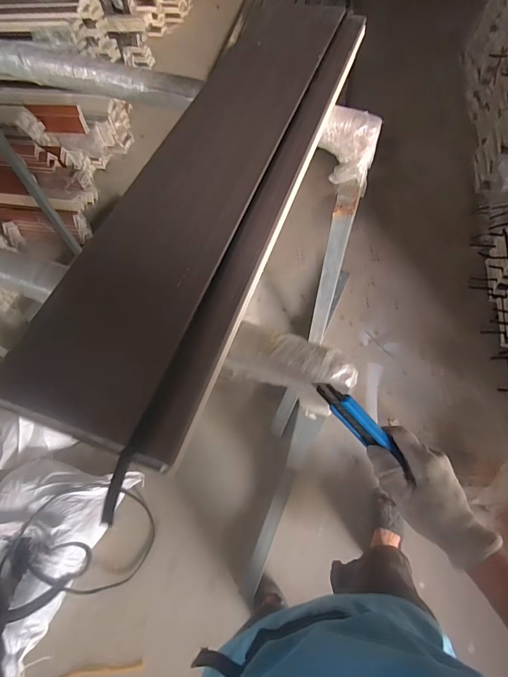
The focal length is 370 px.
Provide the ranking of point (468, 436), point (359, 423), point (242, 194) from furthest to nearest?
point (468, 436)
point (242, 194)
point (359, 423)

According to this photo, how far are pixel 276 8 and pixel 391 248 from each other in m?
1.193

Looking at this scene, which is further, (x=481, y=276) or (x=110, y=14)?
(x=110, y=14)

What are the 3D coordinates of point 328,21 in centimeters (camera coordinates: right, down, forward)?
(14.8, -63.3, 73.7)

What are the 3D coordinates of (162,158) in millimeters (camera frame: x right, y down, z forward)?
(-132, -260, 533)

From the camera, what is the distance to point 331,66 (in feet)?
2.138

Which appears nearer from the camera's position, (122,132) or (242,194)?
(242,194)

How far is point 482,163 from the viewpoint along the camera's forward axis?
1.728 metres

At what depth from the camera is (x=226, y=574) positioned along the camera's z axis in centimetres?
116.6

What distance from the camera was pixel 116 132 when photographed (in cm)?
197.8

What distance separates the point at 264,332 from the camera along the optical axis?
1.563ft

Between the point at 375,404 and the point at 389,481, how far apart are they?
1.072m

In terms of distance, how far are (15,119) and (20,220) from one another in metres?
0.442

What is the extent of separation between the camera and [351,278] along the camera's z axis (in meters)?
1.655

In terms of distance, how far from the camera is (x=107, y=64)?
82.6 centimetres

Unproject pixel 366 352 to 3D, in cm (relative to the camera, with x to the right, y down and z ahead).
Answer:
(45.1, 5.6, 148.6)

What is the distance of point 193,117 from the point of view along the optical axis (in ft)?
1.877

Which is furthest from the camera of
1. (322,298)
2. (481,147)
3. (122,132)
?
(122,132)

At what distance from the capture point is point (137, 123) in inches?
84.47

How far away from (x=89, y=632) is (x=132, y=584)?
170 millimetres

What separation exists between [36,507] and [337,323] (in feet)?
4.157

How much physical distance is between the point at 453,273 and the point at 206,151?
4.806 feet

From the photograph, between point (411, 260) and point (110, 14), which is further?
point (110, 14)
